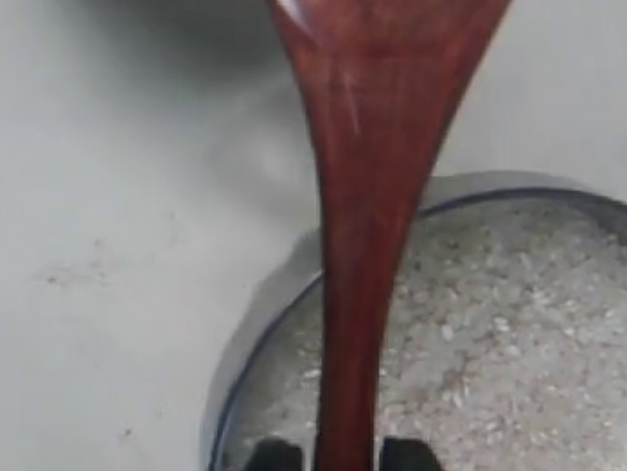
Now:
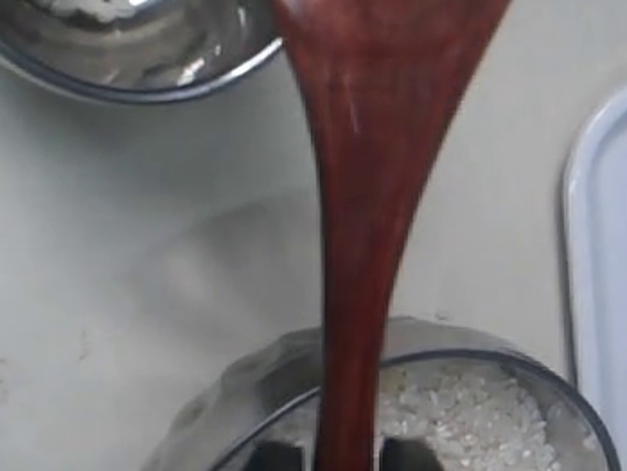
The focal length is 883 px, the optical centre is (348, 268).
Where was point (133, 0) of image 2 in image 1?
out of view
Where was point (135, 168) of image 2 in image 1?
[201, 42]
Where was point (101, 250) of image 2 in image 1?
[176, 130]
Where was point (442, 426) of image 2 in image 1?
[538, 293]
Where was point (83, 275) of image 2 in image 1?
[162, 157]
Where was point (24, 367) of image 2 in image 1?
[115, 251]
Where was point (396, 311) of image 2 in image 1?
[488, 182]
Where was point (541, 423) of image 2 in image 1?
out of view
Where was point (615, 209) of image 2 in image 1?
out of view
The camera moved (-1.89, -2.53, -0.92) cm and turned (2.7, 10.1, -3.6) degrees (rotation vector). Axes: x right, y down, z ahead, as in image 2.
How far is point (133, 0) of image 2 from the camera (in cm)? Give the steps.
Match in image 1: out of view, so can't triangulate
Depth ≈ 20.9 cm
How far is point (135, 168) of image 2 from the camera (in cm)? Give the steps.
Match in image 1: (201, 42)
Lens distortion: small
Corrected for the turn = (201, 42) rotated by (-2.7, -10.1, 3.6) degrees = (51, 63)
Parallax in y = 63 - 168 = -105 px
Pixels from centre = 63 - 268 = -205 px
Depth = (focal length · move down - pixels from centre · move ahead) / parallax = (883 · (-2.53) - (-205) · (-0.92)) / (-105) = (-2233.99 - 188.6) / (-105) = -2422.59 / (-105) = 23.1 cm
